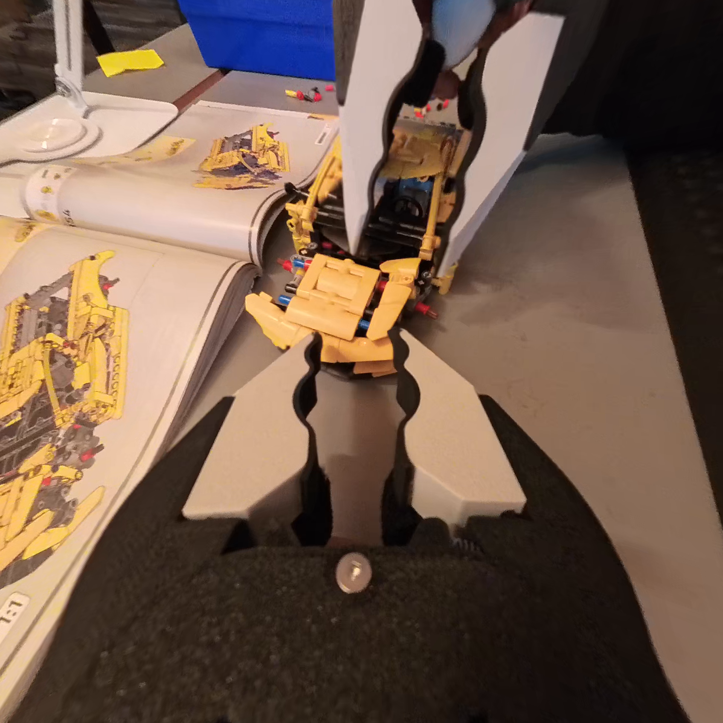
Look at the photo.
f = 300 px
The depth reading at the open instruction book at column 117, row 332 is 18.1 centimetres.
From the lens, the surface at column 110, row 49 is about 161.7 centimetres away.
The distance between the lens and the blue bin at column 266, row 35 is 37.8 centimetres.
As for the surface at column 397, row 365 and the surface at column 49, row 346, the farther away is the surface at column 49, row 346.
